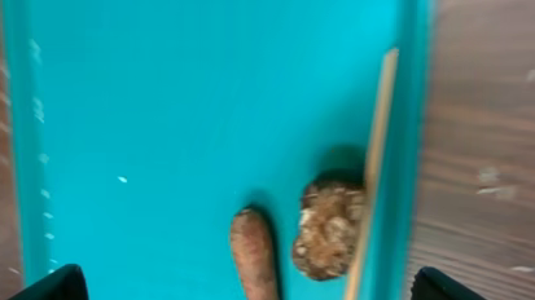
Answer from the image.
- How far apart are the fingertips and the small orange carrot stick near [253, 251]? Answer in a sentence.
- Measured at the fingertips, my distance to the small orange carrot stick near [253, 251] is 16.7 centimetres.
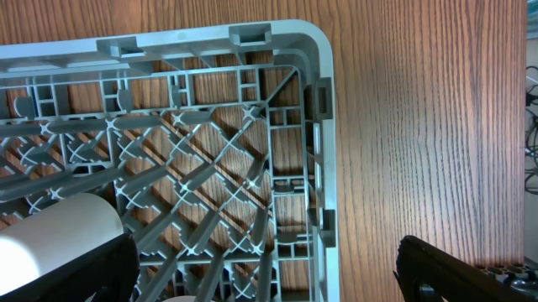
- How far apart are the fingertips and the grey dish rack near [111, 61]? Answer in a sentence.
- Measured at the fingertips, my distance to the grey dish rack near [111, 61] is 21.7 centimetres.
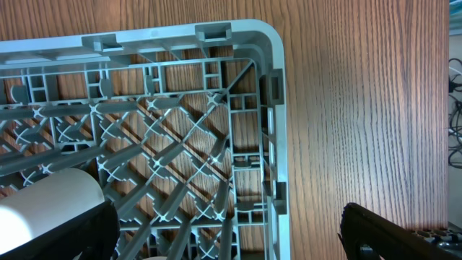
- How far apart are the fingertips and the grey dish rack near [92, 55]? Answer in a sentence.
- Measured at the fingertips, my distance to the grey dish rack near [92, 55] is 21.8 centimetres.
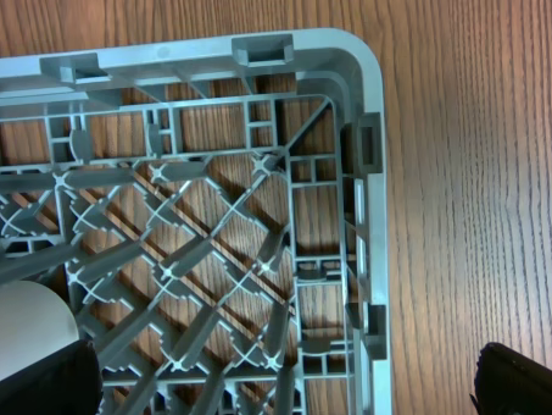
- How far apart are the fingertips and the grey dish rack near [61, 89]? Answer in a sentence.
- Measured at the fingertips, my distance to the grey dish rack near [61, 89] is 21.7 centimetres.
